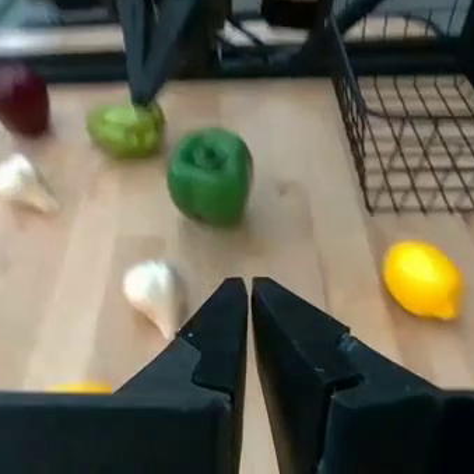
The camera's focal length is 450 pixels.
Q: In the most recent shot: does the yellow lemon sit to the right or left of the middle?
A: right
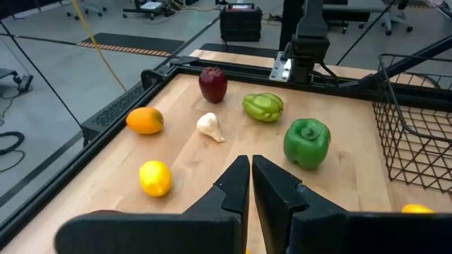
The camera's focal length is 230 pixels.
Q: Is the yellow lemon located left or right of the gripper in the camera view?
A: left
